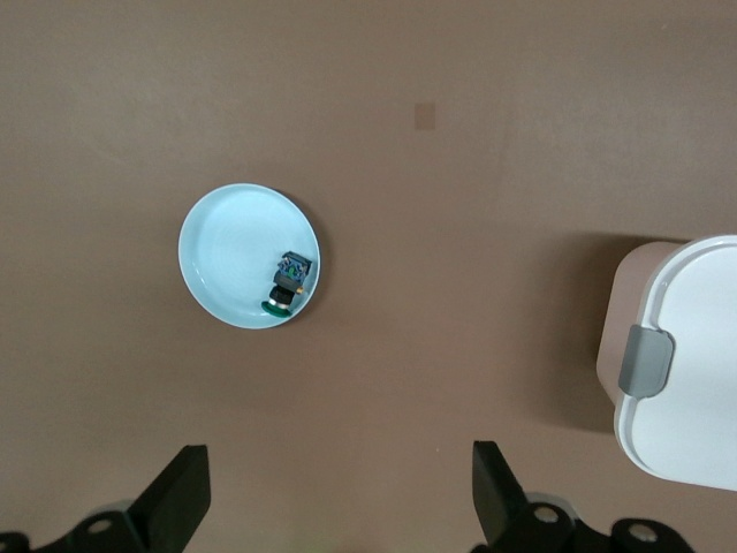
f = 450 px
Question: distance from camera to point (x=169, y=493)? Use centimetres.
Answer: 12.0 cm or so.

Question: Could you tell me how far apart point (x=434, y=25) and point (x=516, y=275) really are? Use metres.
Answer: Roughly 0.301 m.

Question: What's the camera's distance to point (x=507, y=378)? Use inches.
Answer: Approximately 22.6 in.

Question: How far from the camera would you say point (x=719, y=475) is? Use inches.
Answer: 16.0 in, roughly.

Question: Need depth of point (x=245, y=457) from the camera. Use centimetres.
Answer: Roughly 64.4 cm from the viewpoint.

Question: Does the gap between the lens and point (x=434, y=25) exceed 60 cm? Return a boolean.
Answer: false

